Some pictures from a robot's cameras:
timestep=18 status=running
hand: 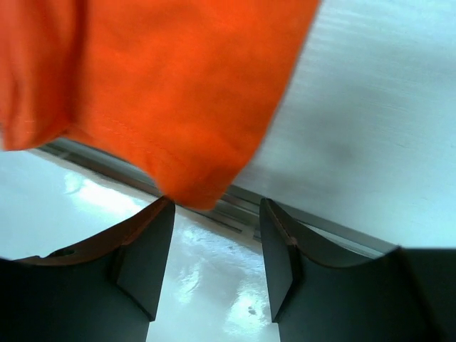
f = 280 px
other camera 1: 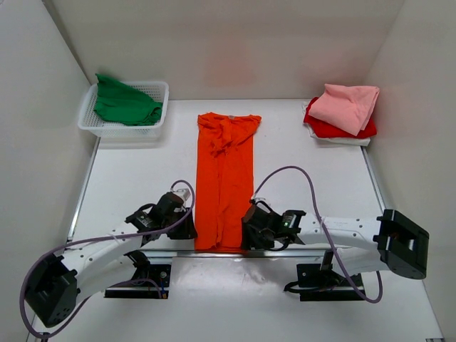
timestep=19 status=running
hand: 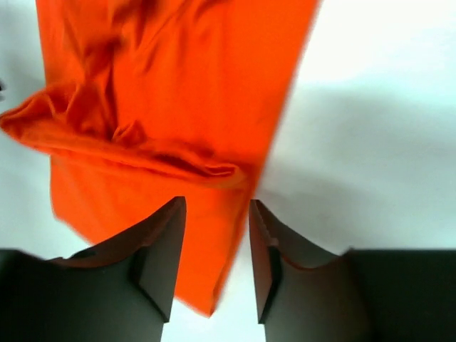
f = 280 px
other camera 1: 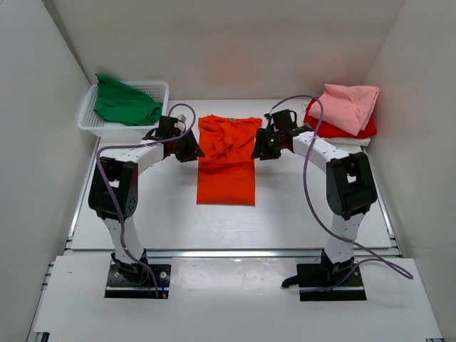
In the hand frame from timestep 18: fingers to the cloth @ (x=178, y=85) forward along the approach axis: 4 centimeters
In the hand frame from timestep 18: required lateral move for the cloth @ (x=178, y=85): left
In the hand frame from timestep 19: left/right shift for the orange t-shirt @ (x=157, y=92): 5 centimeters to the left
